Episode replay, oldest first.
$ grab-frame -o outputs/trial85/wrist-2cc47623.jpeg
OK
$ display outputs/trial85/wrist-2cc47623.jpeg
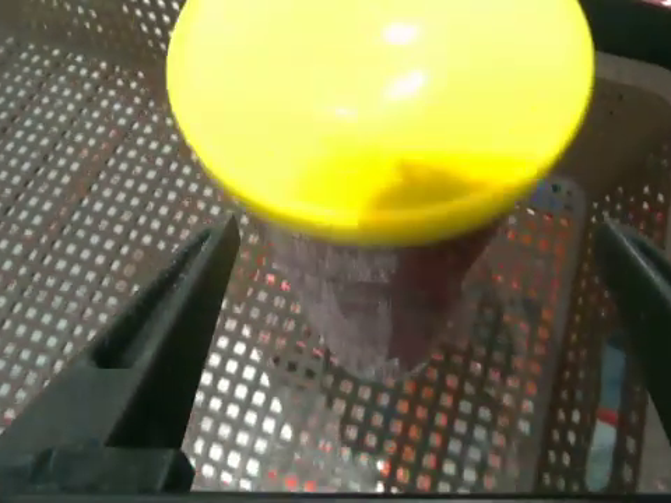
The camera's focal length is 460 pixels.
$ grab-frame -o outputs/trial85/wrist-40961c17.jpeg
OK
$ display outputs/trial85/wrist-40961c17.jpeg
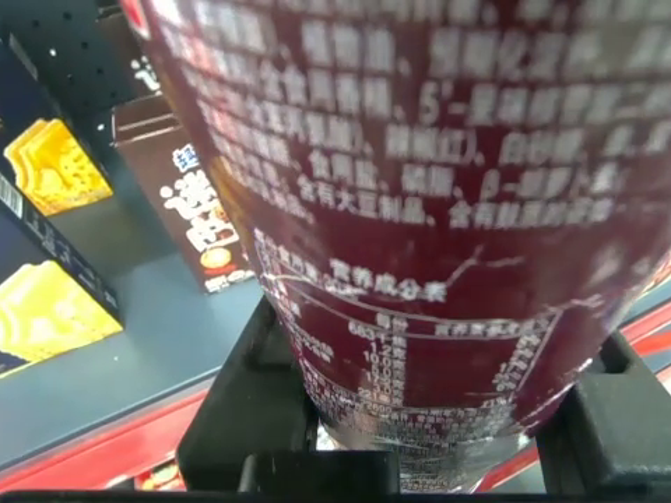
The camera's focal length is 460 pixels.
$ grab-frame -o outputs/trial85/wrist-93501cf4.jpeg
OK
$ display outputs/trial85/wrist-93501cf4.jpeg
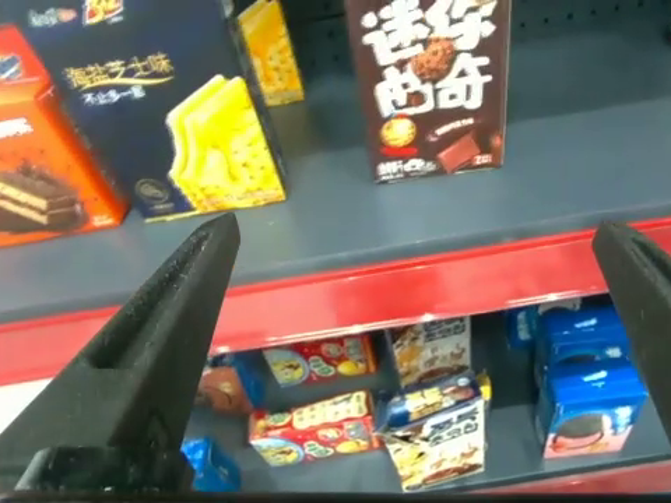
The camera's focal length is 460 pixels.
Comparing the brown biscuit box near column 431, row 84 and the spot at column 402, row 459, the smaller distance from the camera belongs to the brown biscuit box near column 431, row 84.
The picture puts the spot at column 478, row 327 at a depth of 26.7 in.
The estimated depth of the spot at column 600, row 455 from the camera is 21.1 in.
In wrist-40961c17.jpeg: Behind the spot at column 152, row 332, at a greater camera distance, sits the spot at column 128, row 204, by 3.4 in.
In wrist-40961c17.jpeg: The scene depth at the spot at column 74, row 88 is 17.5 in.
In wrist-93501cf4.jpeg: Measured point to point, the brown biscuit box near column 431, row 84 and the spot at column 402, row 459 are 15.4 in apart.
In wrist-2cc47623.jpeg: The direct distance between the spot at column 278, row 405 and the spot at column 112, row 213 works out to 7.0 in.
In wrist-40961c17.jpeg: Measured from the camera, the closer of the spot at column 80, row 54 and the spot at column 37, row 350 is the spot at column 37, row 350.
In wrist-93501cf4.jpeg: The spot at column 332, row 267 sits 11.1 in from the camera.
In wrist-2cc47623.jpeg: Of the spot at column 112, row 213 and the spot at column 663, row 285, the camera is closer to the spot at column 663, row 285.
